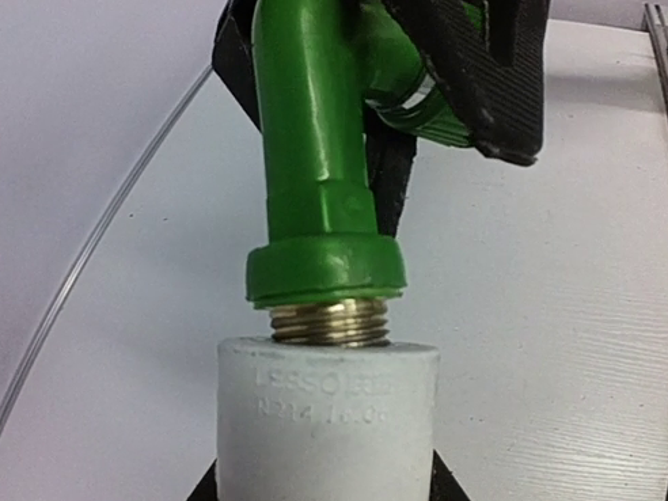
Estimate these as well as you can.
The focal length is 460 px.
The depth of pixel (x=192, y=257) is 528 mm.
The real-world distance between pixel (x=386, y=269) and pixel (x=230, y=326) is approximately 415 mm.
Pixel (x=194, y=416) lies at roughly 422 mm from the camera.
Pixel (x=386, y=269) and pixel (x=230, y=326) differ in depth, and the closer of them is pixel (x=386, y=269).
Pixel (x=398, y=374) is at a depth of 66 mm.
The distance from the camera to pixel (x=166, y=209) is 584 mm.
